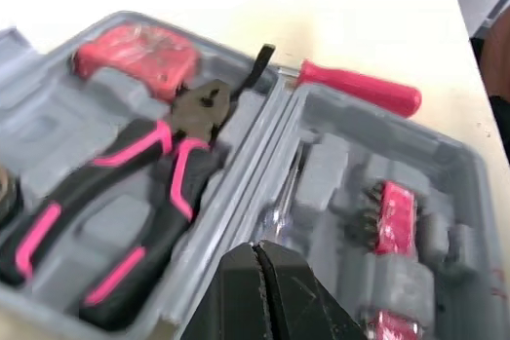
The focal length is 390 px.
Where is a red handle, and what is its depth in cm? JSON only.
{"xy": [400, 98], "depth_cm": 25.9}
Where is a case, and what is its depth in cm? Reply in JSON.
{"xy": [42, 120], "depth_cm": 18.0}
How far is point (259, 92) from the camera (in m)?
0.23
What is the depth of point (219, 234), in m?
0.16
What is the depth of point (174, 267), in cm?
14.0
